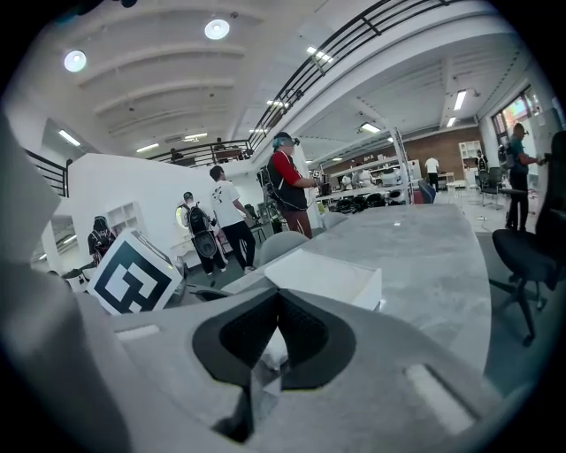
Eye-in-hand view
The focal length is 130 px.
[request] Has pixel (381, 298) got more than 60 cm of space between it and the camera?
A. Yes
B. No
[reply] B
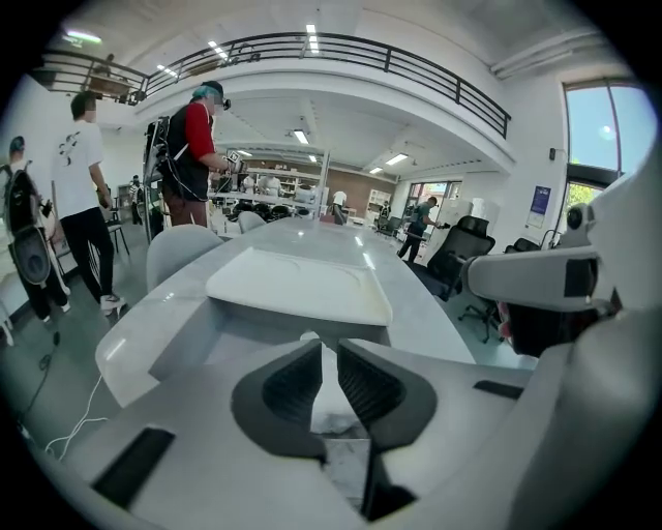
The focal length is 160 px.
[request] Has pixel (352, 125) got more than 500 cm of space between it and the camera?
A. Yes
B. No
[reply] B
